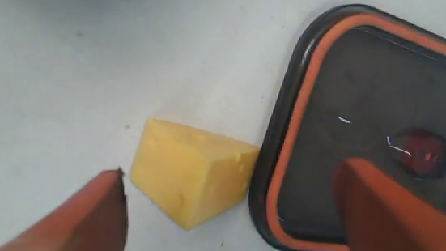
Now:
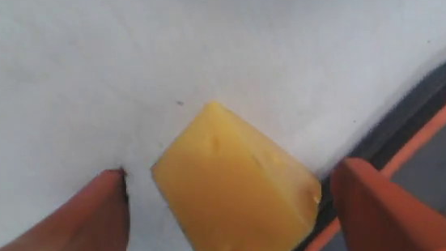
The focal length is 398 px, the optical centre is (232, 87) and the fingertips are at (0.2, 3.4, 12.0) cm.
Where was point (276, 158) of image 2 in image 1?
[199, 136]
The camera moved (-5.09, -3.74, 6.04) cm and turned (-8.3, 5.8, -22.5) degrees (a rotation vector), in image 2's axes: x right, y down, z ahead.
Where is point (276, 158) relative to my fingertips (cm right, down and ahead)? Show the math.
Match in image 1: (199, 136)
Lens distortion: small
With the camera's turn undone = (199, 136) rotated by (8.3, -5.8, 22.5) degrees = (154, 55)
Parallax in x = 154 − 276 = -122 px
Pixels from centre = 154 − 232 = -78 px
Depth = (focal length × move right − pixels from centre × move ahead) / parallax = (398 × (-5.09) − (-78) × 6.04) / (-122) = (-2025.82 − (-471.12)) / (-122) = -1554.7 / (-122) = 12.7 cm
Right of the camera = (x − centre x) × depth / focal length = (276 − 232) × 12.7 / 398 = 1.4 cm
Down from the camera = (y − centre y) × depth / focal length = (158 − 87) × 12.7 / 398 = 2.3 cm
From the fingertips = (right, down, depth) − fingertips = (1.4, 2.3, 12.7) − (0.2, 3.4, 12.0) = (1.2, -1.1, 0.7) cm
Between the fingers? maybe
